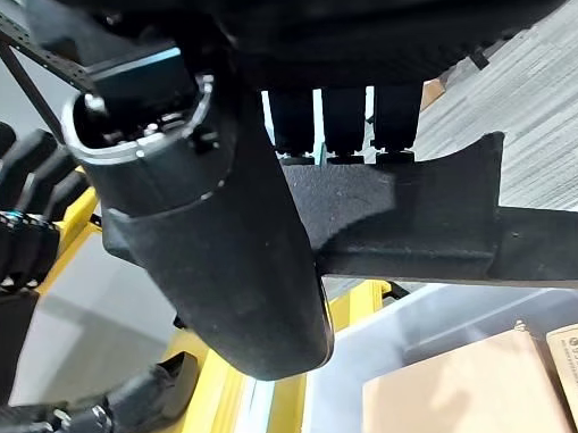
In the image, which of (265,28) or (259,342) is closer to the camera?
(265,28)

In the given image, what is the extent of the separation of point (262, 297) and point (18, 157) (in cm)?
22.9

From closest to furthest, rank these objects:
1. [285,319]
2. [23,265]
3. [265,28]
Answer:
1. [265,28]
2. [285,319]
3. [23,265]

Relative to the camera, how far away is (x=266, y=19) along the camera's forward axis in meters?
0.048

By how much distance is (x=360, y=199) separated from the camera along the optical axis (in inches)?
3.67

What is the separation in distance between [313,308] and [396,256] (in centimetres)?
2.5

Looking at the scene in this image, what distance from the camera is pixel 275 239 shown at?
6.5cm

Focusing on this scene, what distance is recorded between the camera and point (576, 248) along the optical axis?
0.089 meters

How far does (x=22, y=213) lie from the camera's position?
0.710ft

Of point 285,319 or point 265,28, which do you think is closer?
point 265,28

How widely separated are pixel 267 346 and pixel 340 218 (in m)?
0.037

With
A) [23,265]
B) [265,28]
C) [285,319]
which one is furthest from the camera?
[23,265]

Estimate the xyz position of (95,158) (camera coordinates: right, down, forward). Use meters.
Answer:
(-0.028, -0.008, 0.051)

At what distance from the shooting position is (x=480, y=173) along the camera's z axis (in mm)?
94

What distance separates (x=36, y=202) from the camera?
22.5cm

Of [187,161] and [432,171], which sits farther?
[432,171]

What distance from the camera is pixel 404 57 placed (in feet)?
0.195

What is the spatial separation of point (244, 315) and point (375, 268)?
1.43 inches

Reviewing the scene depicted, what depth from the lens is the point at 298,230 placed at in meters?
0.071

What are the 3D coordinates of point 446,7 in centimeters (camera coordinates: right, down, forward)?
(2.2, -2.9, 4.6)

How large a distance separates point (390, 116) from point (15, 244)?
0.209 meters

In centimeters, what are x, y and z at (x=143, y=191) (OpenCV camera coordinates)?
(-2.2, -0.4, 5.3)

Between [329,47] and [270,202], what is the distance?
2.8cm
